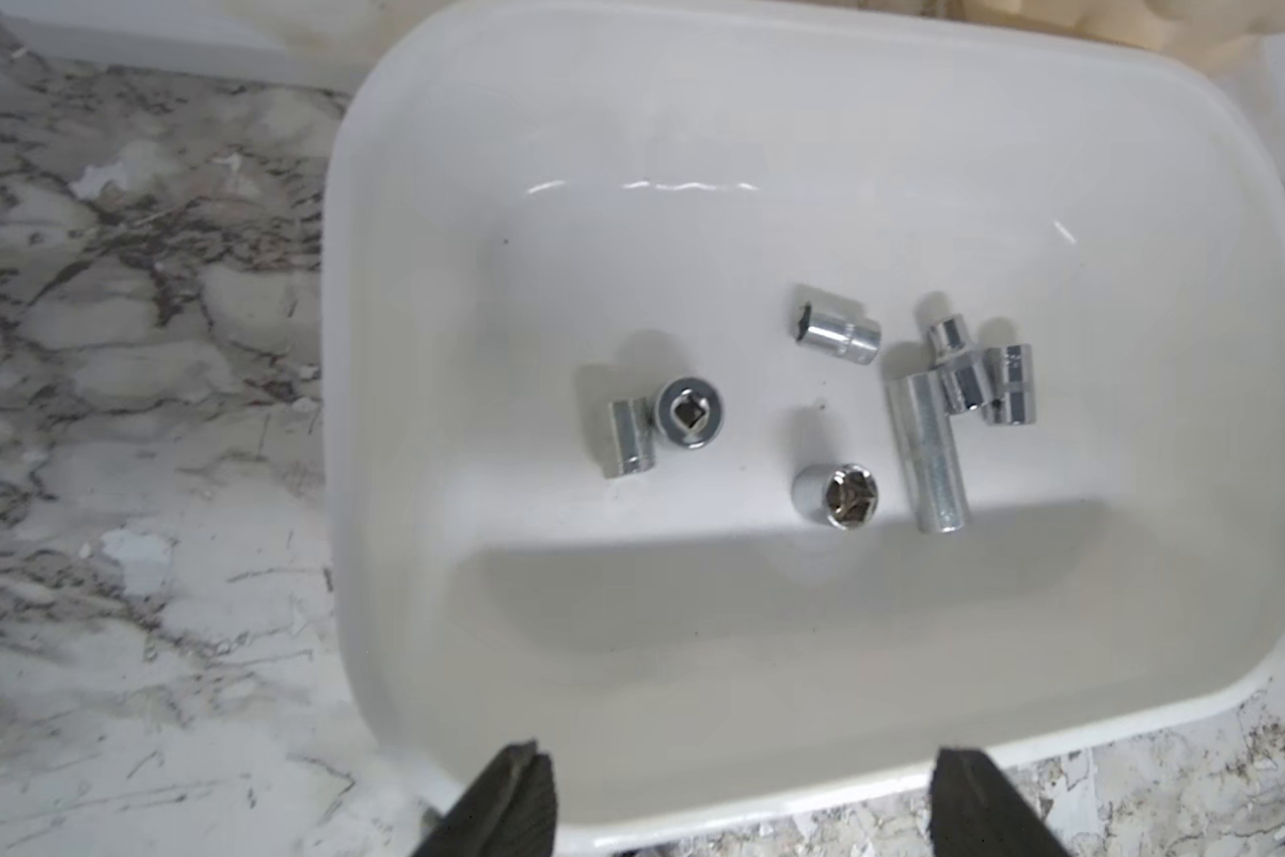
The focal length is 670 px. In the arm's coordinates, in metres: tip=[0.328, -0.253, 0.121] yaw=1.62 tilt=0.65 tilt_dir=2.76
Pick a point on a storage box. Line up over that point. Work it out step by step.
Storage box: pixel (706, 638)
Going straight down, the gripper lands at: (631, 627)
Offset right in the picture ≈ 0.022 m
Offset up in the picture ≈ -0.004 m
Picture right, in the arm's axes = (cos(yaw), sin(yaw)) = (cos(1.62), sin(1.62)) = (-0.049, 0.999)
Picture up, in the arm's axes = (-sin(yaw), cos(yaw)) = (-0.999, -0.049)
Move = offset right × picture right + offset up × picture up = 0.022 × (-0.049, 0.999) + (-0.004) × (-0.999, -0.049) = (0.003, 0.022) m
Goal = tip + move = (0.328, -0.253) + (0.003, 0.022) = (0.331, -0.231) m
Length of the move = √(0.003² + 0.022²) = 0.022 m
Lined up already (within 0.02 m)? 0.022 ≥ 0.02, so no
